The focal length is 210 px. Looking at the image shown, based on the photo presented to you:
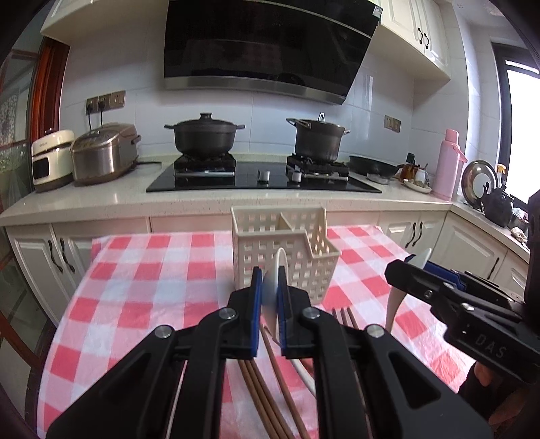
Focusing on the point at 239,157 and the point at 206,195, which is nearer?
the point at 206,195

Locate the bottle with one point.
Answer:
(447,162)

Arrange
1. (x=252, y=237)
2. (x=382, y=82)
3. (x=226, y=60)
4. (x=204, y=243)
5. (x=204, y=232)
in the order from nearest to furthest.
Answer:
1. (x=252, y=237)
2. (x=204, y=243)
3. (x=204, y=232)
4. (x=226, y=60)
5. (x=382, y=82)

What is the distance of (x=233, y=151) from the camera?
3.334ft

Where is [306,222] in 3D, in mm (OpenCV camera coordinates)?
(60, -1, 337)

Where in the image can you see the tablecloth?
[142, 290]

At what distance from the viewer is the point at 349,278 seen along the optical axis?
39.6 centimetres

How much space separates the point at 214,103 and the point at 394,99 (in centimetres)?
120.8

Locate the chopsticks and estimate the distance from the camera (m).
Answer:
(260, 382), 0.195 m

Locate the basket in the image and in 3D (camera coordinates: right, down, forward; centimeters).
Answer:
[267,240], at (-0.2, 2.1, 24.1)

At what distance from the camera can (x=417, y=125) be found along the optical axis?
45.13 inches

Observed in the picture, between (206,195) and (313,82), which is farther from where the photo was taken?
(313,82)

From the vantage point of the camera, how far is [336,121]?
1077mm

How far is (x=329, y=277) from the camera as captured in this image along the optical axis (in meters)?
0.298

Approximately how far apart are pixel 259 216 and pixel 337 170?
0.598 metres

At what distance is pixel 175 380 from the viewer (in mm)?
55

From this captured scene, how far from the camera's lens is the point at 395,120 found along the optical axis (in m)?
1.157

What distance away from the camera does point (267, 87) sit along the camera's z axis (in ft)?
2.730

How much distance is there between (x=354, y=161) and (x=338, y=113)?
304mm

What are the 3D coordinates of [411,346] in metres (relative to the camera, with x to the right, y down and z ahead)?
(0.228, 0.198, 0.230)

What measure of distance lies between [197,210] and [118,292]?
26.7 cm
